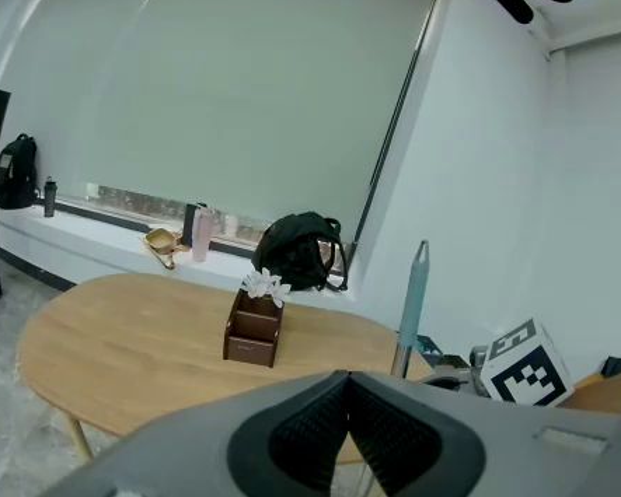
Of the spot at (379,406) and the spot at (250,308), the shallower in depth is the spot at (379,406).
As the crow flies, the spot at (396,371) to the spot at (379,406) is 161 millimeters.
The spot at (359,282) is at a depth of 1011 millimeters.
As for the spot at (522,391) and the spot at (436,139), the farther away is the spot at (436,139).
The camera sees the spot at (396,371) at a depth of 198 millimeters.
